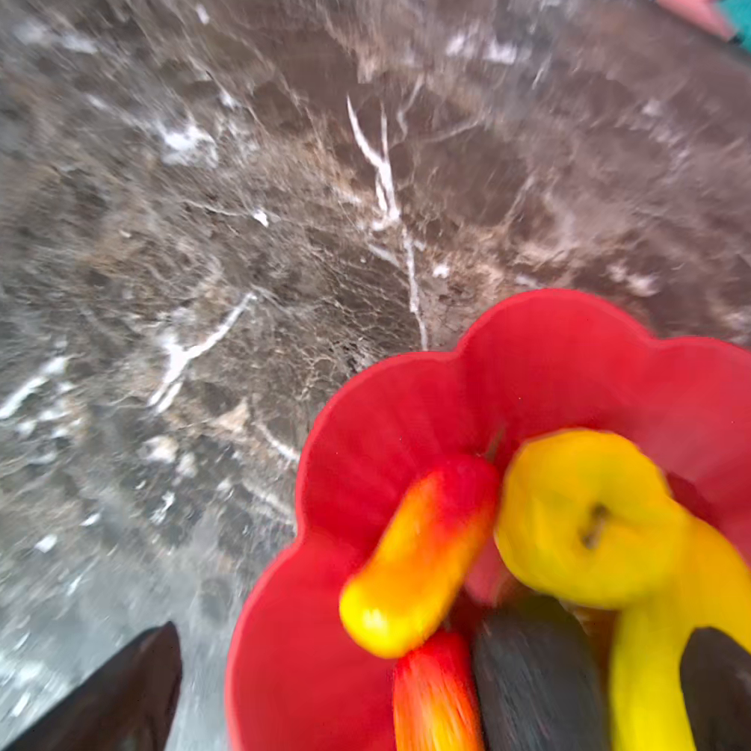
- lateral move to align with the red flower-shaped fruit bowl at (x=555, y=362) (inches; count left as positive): -2.4
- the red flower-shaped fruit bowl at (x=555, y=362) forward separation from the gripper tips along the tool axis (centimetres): 14.7
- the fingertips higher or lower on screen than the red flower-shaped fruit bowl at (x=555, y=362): lower
